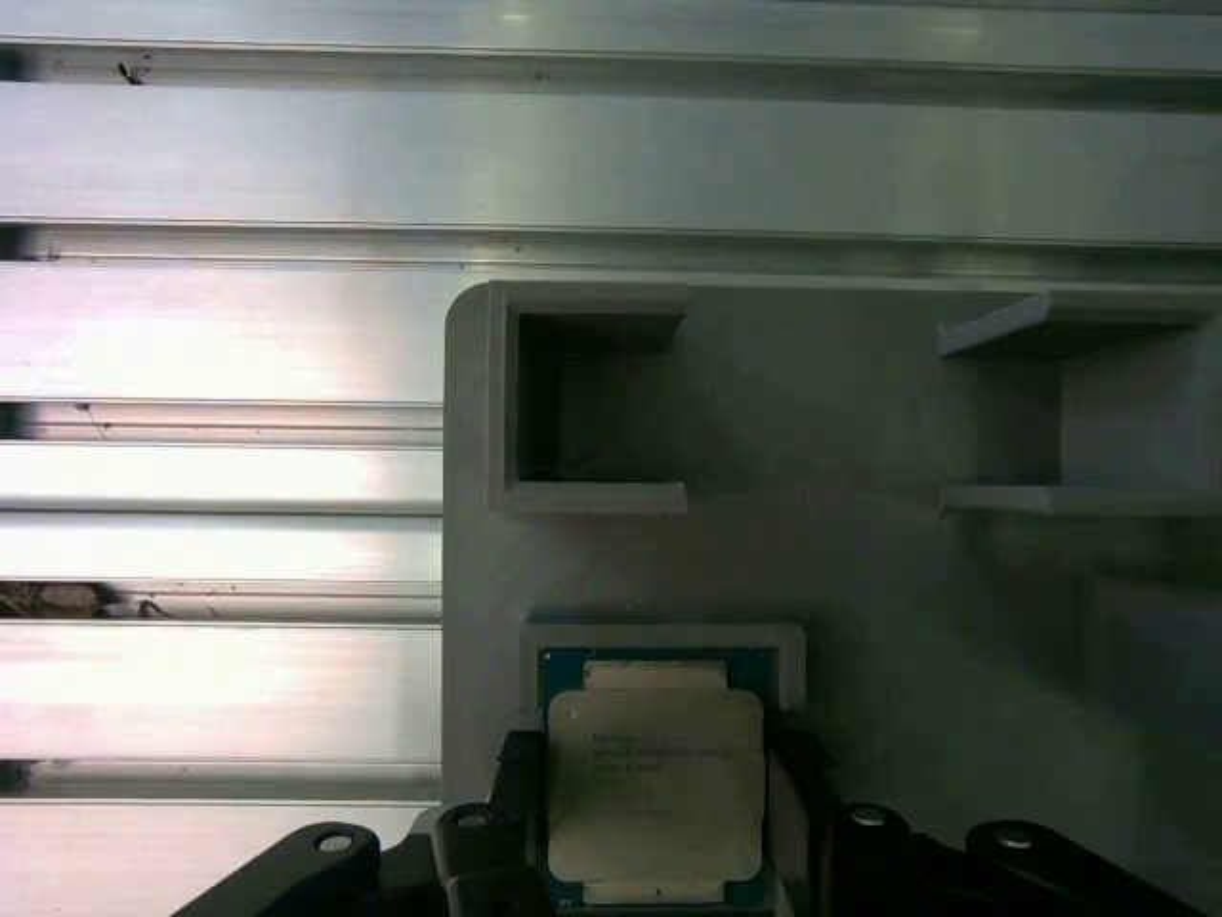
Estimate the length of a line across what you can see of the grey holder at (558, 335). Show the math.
True size ≈ 3.9 cm
Edge pixels: (573, 283), (573, 512)
Size in pixels = 512 − 283 = 229 px
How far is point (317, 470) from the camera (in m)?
0.17
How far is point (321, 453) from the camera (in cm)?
16.9
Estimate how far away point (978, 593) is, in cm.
16.5
